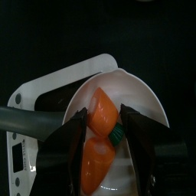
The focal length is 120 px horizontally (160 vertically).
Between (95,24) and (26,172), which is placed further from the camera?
(95,24)

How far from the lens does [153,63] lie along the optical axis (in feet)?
0.649

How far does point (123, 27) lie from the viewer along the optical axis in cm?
21.6

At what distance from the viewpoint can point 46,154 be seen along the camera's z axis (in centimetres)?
7.1

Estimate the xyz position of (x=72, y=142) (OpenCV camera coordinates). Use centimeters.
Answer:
(-1.7, 2.2, 8.0)

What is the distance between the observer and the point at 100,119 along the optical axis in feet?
0.410

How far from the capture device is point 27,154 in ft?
0.532

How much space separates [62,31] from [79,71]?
87mm

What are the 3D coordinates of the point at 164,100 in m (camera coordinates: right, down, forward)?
(0.102, 0.004, 0.184)

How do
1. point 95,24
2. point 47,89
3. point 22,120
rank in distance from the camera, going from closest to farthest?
point 22,120, point 47,89, point 95,24

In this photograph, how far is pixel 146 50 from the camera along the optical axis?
20.4cm

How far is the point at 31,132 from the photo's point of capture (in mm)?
133

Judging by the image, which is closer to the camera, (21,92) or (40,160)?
(40,160)

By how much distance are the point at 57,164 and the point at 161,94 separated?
0.171m

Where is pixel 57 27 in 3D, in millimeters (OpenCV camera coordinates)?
(-76, -97, 223)

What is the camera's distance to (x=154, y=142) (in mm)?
75

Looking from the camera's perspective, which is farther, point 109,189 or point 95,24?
point 95,24

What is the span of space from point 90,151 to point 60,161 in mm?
58

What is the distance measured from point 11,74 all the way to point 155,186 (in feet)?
0.790

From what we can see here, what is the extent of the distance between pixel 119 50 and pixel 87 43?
0.187ft

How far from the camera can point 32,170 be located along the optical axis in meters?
0.158

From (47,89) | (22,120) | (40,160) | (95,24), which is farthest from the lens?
(95,24)

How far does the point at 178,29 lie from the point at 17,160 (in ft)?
0.980
